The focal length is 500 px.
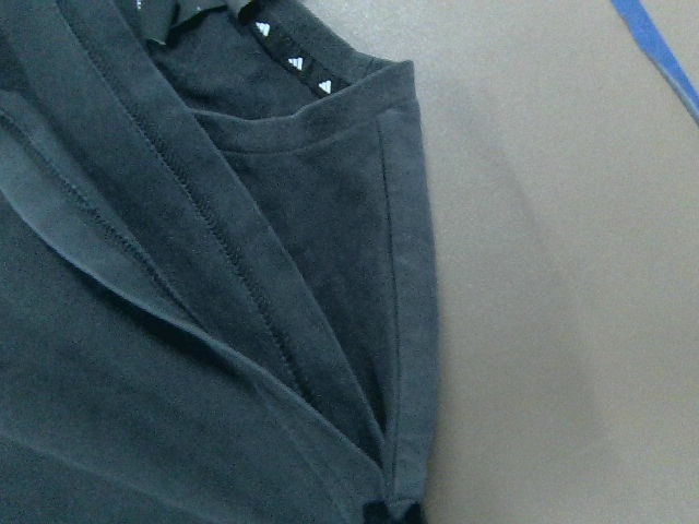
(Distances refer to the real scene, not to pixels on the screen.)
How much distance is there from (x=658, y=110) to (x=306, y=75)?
14.2 centimetres

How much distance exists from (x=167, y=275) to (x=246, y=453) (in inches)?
2.94

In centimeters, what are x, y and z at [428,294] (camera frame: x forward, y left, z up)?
(19.4, -3.0, -1.3)

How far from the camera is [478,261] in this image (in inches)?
7.83

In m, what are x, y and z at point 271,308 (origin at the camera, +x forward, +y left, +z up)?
(0.195, 0.031, -0.019)

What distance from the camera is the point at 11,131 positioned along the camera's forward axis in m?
0.208

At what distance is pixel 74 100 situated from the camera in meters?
0.213

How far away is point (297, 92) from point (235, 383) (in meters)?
0.122

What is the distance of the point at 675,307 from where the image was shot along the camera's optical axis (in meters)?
0.190

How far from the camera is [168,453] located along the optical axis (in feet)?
0.601

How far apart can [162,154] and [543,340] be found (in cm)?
16.9

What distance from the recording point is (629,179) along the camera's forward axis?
19.6cm

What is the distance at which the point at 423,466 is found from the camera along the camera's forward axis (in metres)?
0.175

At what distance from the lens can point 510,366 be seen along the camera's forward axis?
193mm

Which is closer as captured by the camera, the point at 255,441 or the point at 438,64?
the point at 255,441

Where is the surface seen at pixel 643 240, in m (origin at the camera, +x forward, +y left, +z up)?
(0.193, -0.112, 0.008)

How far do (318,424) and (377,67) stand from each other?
0.141 meters

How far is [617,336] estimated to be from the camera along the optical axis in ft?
0.625

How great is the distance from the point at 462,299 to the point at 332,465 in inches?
3.09
